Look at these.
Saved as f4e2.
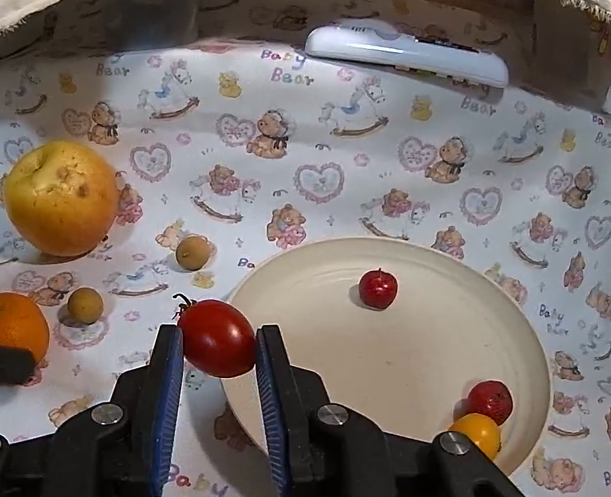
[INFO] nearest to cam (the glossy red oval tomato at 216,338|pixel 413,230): The glossy red oval tomato at 216,338.
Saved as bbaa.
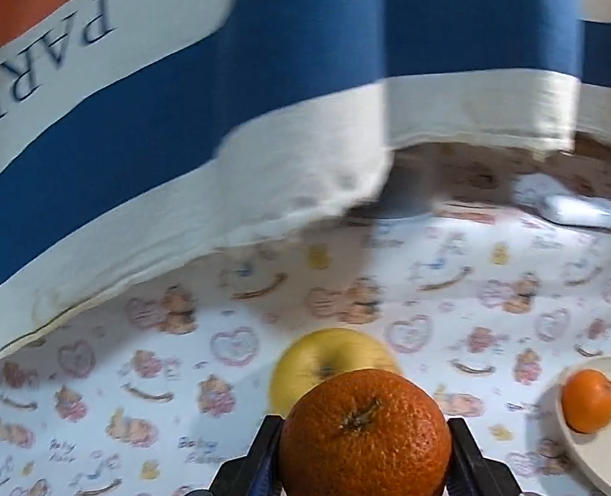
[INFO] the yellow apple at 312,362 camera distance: 23.2 centimetres.
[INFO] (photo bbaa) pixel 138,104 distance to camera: 17.9 centimetres.
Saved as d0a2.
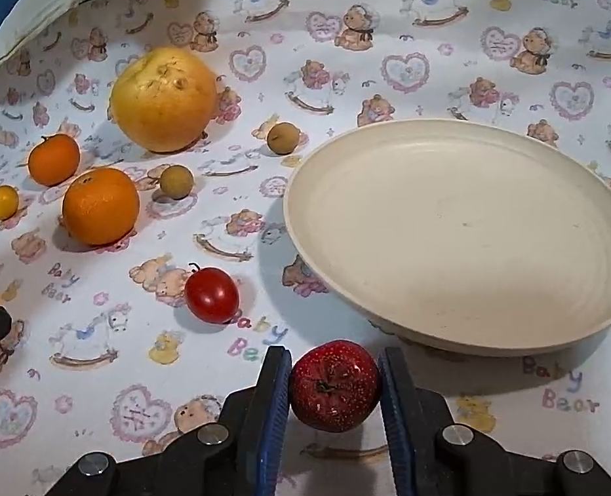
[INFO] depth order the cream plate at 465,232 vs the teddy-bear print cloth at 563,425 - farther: The cream plate.
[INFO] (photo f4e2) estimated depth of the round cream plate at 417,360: 22.7 centimetres.
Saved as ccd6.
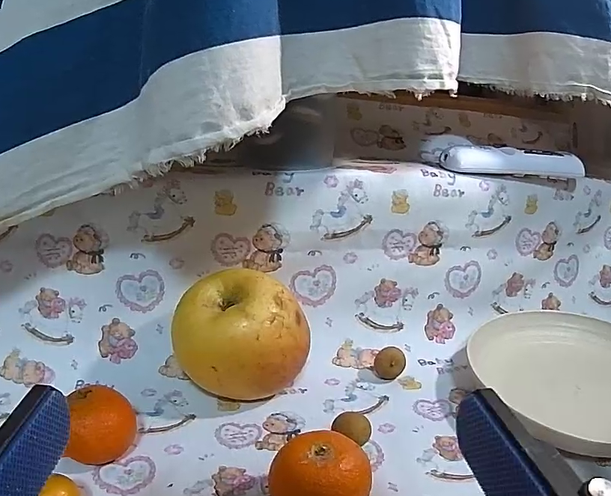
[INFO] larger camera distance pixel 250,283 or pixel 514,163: Pixel 514,163.
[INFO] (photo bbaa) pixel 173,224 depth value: 19.8 centimetres.
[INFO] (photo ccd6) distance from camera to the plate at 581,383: 29.7 centimetres.
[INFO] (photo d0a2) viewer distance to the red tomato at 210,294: 17.0 centimetres.
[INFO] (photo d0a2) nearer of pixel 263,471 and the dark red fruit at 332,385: Pixel 263,471.
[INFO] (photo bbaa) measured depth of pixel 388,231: 25.8 centimetres.
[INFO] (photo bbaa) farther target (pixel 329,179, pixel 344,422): Pixel 329,179.
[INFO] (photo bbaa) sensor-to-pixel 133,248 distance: 19.7 centimetres.
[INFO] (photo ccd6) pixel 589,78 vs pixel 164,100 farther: Pixel 589,78.
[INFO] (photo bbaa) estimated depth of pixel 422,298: 27.5 centimetres.
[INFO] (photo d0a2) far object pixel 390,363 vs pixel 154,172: Pixel 154,172.
